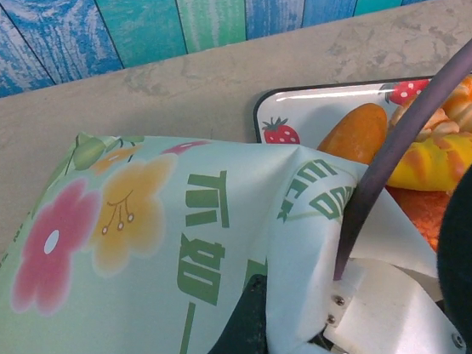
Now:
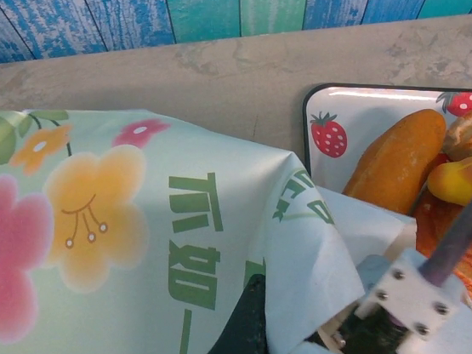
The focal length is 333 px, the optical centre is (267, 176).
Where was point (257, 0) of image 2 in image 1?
[197, 17]
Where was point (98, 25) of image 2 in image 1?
[41, 61]
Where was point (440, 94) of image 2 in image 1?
[381, 85]
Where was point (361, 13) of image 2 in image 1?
[300, 17]
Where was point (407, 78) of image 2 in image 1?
[350, 74]
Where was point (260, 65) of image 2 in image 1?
[209, 80]
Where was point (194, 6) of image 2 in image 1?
[136, 30]
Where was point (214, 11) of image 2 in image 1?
[157, 33]
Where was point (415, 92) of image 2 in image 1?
[358, 87]
